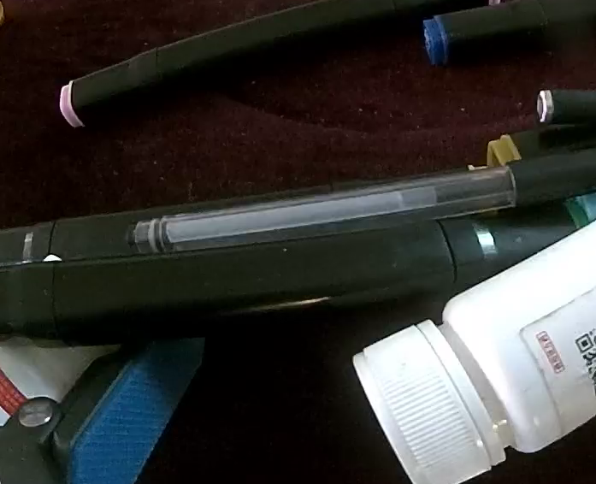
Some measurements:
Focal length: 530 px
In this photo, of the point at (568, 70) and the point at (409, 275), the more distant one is the point at (568, 70).
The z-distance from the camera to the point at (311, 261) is 9.6cm.
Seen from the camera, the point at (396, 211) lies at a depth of 10.3cm.
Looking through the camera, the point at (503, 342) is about 7.8cm away.
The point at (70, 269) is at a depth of 9.1cm.
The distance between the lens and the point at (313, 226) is 10.5cm.
